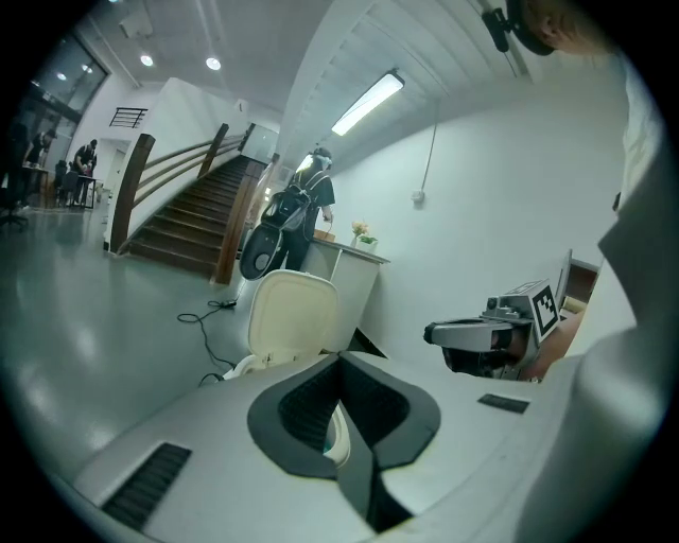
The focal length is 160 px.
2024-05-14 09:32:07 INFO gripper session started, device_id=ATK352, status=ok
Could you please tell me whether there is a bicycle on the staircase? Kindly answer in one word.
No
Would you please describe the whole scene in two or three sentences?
This is a fisheye view of a bright indoor space with white walls, a glossy floor and a staircase with wooden railings. A person wearing a backpack-like pack stands by a counter with potted plants on it, and a few other people are at tables in the far background. In the foreground are pale gripper parts with dark pads, near an object with a raised lid, and another gripper-like device with a black-and-white marker is on the right.
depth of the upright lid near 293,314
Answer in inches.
14.1
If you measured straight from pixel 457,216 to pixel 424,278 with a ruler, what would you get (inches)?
19.0
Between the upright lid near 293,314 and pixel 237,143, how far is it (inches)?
246.4
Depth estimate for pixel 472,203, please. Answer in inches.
32.4
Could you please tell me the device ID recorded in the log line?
The device ID is ATK352.
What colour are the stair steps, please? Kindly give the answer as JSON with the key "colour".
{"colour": "brown"}
